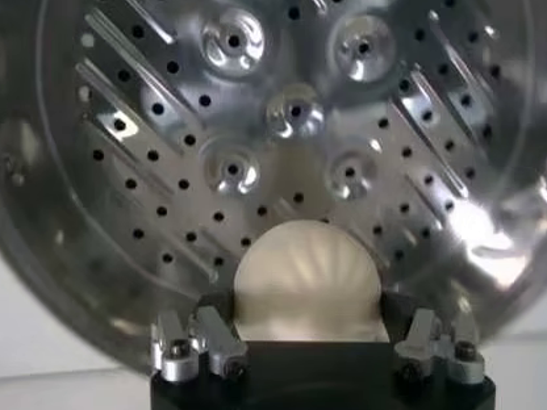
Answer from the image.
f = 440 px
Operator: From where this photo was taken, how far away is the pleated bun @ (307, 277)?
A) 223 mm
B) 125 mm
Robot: A) 223 mm
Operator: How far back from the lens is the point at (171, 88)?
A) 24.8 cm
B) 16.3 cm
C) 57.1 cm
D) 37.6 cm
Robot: A) 24.8 cm
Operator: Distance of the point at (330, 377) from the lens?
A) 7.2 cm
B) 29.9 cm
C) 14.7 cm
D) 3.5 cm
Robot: C) 14.7 cm
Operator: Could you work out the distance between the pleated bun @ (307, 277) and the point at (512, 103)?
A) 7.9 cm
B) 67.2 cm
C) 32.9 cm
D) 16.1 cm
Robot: D) 16.1 cm
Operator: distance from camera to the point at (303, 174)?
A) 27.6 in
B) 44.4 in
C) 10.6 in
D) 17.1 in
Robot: C) 10.6 in
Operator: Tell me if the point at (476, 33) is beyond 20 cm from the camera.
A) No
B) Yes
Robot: B) Yes
